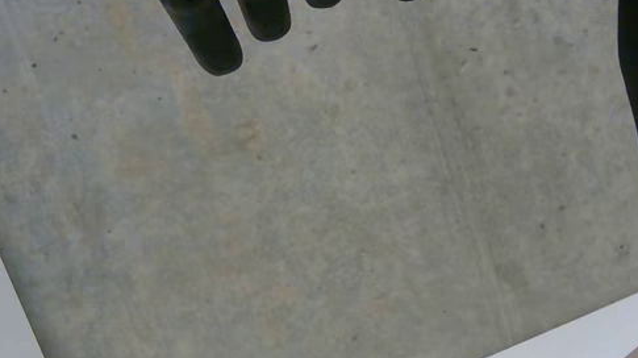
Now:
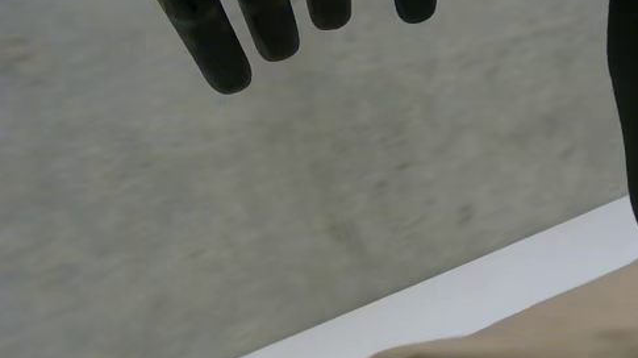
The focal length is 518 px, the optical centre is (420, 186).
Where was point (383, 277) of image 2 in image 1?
[545, 312]
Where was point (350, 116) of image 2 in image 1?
[513, 165]
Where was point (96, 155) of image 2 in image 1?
[305, 214]
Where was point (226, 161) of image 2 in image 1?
[407, 212]
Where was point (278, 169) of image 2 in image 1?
[450, 217]
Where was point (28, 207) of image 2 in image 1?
[256, 258]
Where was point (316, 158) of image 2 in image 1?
[483, 205]
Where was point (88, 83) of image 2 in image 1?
[298, 153]
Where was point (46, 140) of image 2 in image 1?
[268, 203]
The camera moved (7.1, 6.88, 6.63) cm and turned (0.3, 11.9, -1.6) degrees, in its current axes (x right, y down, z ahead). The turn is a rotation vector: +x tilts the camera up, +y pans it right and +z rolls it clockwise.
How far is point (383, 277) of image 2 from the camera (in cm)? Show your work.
In image 1: (545, 312)
Lens distortion: small
With the camera's turn undone = (545, 312) rotated by (-0.3, -11.9, 1.6) degrees = (432, 313)
Parallax in x = 432 - 383 = 49 px
Pixels from centre = 432 - 420 = 12 px
Depth = (focal length * move right - pixels from centre * move ahead) / parallax = (518 * 7.1 - 12 * 6.63) / 49 = (3677.8 - 79.56) / 49 = 3598.24 / 49 = 73.4 cm
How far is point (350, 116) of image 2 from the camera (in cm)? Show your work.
In image 1: (513, 165)
Lens distortion: small
With the camera's turn undone = (513, 165) rotated by (-0.3, -11.9, 1.6) degrees = (405, 169)
Parallax in x = 405 - 350 = 55 px
Pixels from centre = 405 - 420 = -15 px
Depth = (focal length * move right - pixels from centre * move ahead) / parallax = (518 * 7.1 - (-15) * 6.63) / 55 = (3677.8 - (-99.45)) / 55 = 3777.25 / 55 = 68.7 cm
